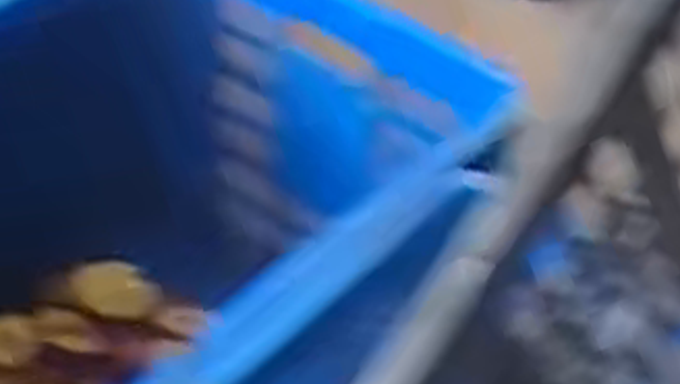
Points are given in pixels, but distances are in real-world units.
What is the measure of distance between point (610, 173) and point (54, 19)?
1.596 ft

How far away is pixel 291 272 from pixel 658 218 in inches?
8.23

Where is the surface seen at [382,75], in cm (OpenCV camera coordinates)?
(3.0, -8.2, 99.7)

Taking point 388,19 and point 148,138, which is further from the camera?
point 148,138

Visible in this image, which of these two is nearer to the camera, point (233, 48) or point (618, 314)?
point (618, 314)

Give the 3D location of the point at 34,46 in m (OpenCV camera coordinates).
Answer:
(-0.213, -0.101, 0.975)

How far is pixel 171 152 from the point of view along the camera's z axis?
1068 mm

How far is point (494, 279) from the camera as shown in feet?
1.839

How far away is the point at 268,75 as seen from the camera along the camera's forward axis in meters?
1.043

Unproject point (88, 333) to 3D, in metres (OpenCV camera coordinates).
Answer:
(-0.191, 0.106, 1.047)

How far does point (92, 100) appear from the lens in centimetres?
102.9

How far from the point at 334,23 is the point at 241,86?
4.41 inches

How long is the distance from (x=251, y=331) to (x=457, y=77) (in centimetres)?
29.0

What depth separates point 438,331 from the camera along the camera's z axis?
54.4 centimetres

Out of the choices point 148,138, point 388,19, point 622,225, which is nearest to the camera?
point 622,225

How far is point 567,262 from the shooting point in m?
0.609

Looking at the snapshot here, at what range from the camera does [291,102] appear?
1059 millimetres

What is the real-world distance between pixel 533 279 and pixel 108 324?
20.76 inches

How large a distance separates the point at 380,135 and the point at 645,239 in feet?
1.251

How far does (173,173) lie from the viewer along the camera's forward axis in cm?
107.8

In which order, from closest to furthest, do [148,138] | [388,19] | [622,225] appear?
[622,225] → [388,19] → [148,138]

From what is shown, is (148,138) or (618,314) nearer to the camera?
(618,314)

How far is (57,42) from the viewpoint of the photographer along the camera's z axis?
97.9 cm
